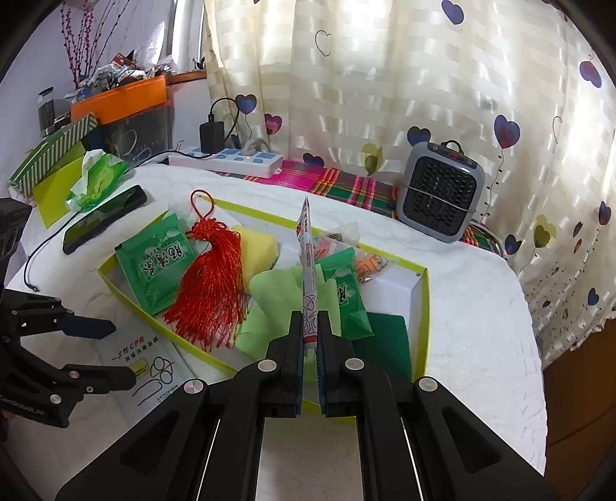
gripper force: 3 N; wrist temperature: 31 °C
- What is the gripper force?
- The gripper force is 3 N.
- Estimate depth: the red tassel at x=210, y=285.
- About 171 mm
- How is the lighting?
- The scene is lit well enough to see clearly, with bright light coming through the curtains at the back.
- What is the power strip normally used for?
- It is used to supply electricity to several plugged-in devices.
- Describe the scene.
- A shallow box with yellow-green edges sits on a white-covered table, holding green packets, a red tassel, cloth and other small items. Black gripper parts reach in from the bottom and the left. Behind the table are a power strip, a small grey device with a dark grille and pale curtains decorated with hearts.
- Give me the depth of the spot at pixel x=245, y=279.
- About 176 mm
